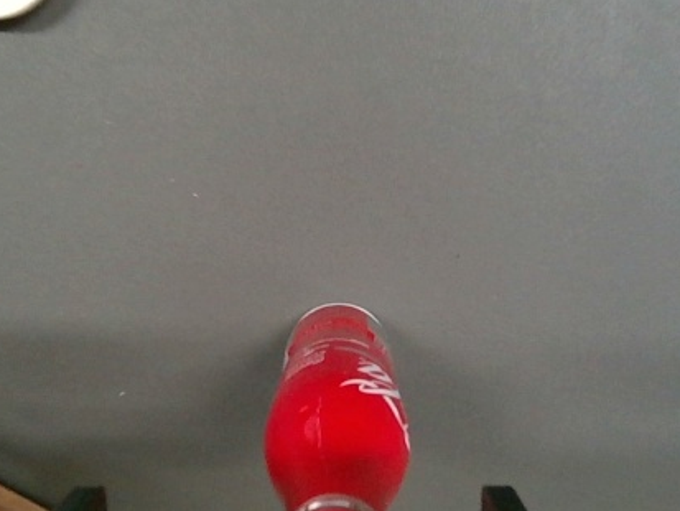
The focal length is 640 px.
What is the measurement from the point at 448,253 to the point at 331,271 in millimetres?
59

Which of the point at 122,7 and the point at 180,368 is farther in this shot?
the point at 180,368

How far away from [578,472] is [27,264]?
30.9 centimetres

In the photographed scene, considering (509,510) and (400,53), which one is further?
(400,53)

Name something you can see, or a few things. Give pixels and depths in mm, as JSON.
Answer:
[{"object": "coke bottle", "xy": [336, 465], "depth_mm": 168}]

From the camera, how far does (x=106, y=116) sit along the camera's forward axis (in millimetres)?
304

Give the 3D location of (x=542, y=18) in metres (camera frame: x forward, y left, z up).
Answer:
(0.304, -0.095, 0.111)

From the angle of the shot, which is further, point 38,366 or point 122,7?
point 38,366

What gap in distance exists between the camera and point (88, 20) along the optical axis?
0.975 feet

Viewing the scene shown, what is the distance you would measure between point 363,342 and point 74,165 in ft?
0.557

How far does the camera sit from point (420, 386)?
1.083 feet

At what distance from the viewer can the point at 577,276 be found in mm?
324

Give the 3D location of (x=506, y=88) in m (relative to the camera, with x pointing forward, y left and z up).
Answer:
(0.308, -0.079, 0.080)

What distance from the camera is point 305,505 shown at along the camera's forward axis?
0.155 m

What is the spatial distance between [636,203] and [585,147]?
3.9cm

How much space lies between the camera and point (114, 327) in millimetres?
320

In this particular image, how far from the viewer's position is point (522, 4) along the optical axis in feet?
0.992

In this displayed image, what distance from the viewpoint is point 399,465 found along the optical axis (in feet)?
0.596
